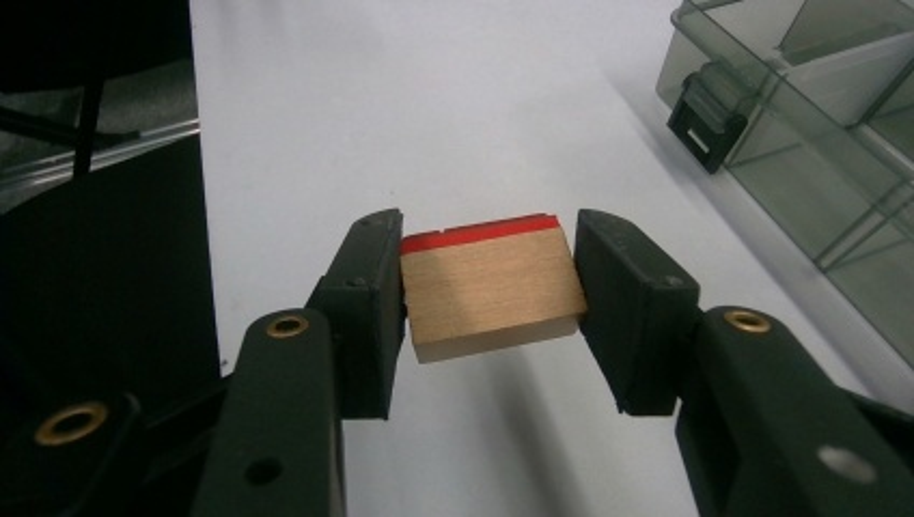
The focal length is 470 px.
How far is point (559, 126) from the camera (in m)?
0.19
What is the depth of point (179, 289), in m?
0.23
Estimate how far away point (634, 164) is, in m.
0.18
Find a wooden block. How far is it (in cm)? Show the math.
Location: (490, 274)
Edge pixels: (405, 301), (574, 269)
Apparent span = √((574 − 405)² + (301 − 269)²) = 172 px
True span ≈ 3.5 cm
Distance = focal length × true span / apparent span = 470 × 3.5 / 172 = 9.6 cm
